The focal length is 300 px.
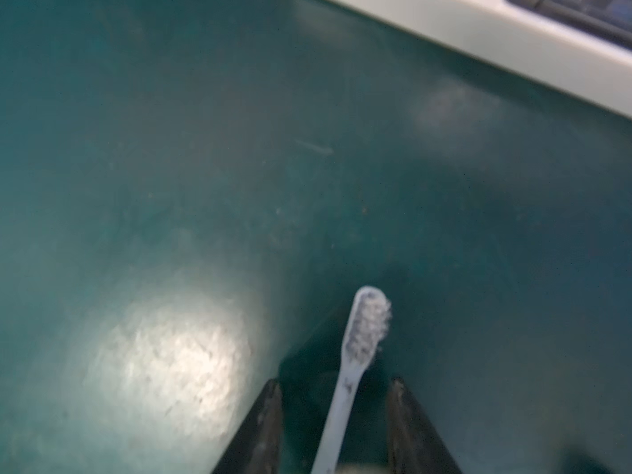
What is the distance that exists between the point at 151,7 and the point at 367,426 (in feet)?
0.48

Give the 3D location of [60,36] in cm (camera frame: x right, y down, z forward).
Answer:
(-8.2, -6.0, 9.8)

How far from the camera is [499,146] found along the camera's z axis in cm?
10.0

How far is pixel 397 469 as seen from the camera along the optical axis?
0.08 meters

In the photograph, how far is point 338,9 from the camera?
99 mm

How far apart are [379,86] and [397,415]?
3.68 inches

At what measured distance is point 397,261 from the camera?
10.0 cm

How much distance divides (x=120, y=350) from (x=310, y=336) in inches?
2.40

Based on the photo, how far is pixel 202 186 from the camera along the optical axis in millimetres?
99

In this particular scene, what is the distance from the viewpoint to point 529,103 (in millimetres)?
100

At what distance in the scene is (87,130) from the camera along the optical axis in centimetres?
9.9

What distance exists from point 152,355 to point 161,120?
2.80 inches

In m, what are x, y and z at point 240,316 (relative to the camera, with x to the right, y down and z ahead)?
(-0.024, 0.024, 0.100)

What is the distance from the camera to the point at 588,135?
10.0 cm

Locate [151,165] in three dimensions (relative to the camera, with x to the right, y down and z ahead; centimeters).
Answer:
(-5.3, -2.2, 9.9)

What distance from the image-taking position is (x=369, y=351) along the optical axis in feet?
0.33

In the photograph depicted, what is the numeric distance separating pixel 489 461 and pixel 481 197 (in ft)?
0.27

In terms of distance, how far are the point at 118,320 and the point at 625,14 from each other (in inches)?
7.07
